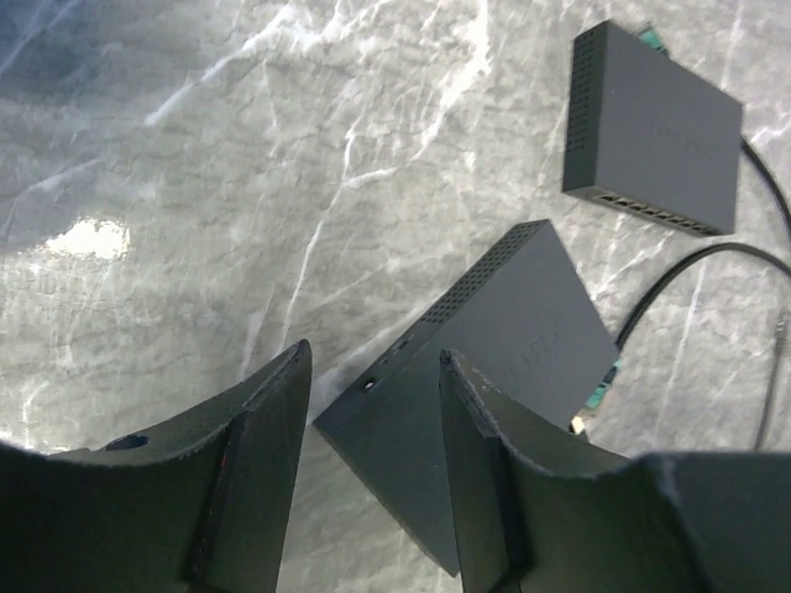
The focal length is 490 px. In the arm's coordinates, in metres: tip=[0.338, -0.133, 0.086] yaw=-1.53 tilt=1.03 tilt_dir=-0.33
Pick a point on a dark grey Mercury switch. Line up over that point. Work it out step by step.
Dark grey Mercury switch: pixel (520, 314)
Where the gripper would land: (294, 344)
Error right in the image ≈ 0.111 m
Error up in the image ≈ 0.015 m
Image right, in the arm's axes = (cos(yaw), sin(yaw)) = (cos(-1.53), sin(-1.53)) = (0.041, -0.999)
Image up, in the arm's axes = (-sin(yaw), cos(yaw)) = (0.999, 0.041)
Move = error right * image right + error up * image up = 0.111 * (0.041, -0.999) + 0.015 * (0.999, 0.041) = (0.020, -0.110) m
New position = tip + move = (0.338, -0.133) + (0.020, -0.110) = (0.358, -0.243) m
Distance to move = sqrt(0.020^2 + (-0.110)^2) = 0.112 m
Lined up before moving (within 0.02 m)? 0.112 >= 0.02, so no
